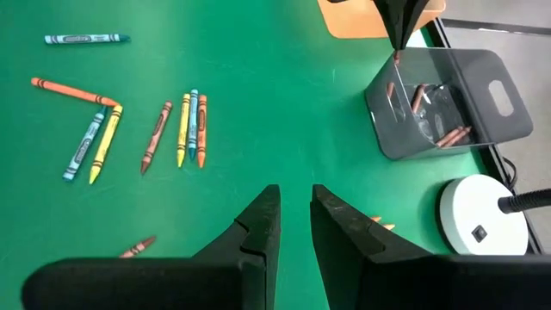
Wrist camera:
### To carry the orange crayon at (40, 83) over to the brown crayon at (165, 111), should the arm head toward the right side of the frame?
yes

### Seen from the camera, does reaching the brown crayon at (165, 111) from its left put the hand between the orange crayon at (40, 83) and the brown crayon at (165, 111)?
yes

